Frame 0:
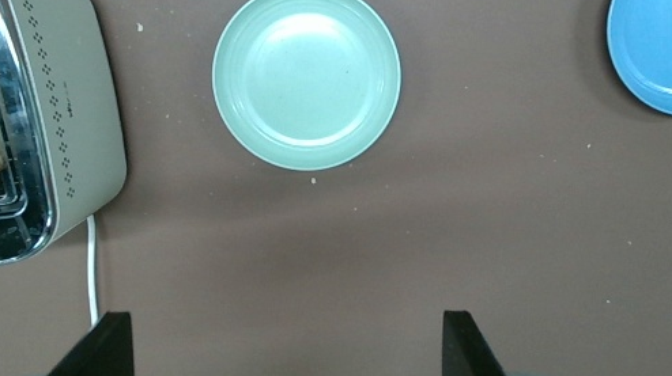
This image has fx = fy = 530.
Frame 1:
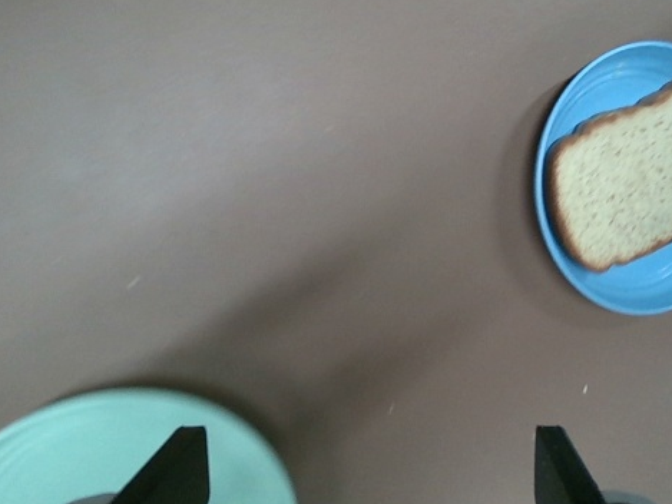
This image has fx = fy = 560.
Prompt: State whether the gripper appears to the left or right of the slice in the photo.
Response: Left.

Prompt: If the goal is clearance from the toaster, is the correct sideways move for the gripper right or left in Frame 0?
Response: Right.

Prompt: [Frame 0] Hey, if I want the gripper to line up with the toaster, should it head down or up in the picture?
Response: Up.

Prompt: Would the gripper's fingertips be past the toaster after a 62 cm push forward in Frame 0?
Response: Yes.

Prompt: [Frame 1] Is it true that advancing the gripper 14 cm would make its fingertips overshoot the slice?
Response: No.

